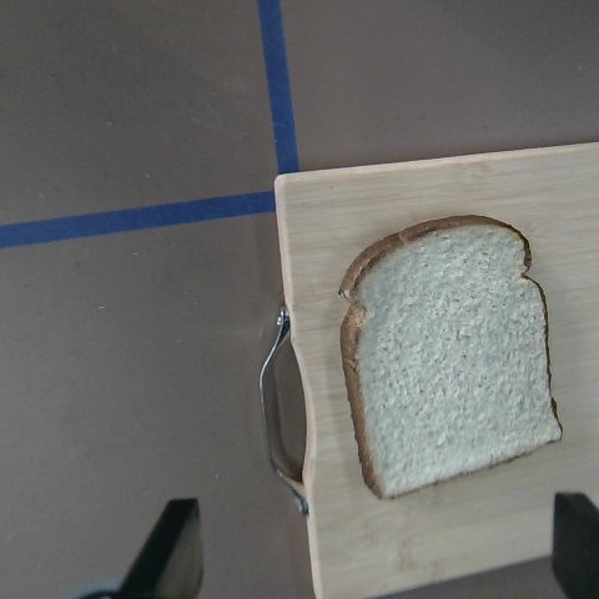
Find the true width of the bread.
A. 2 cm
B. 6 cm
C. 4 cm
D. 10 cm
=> D
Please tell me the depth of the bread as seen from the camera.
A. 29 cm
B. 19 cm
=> A
